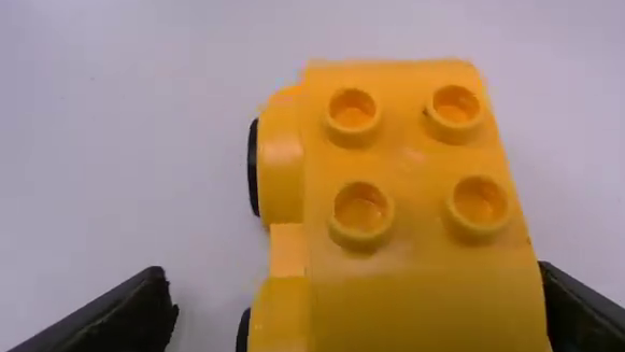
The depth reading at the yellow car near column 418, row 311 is 7 centimeters.
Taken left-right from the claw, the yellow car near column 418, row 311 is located 1 centimeter right.
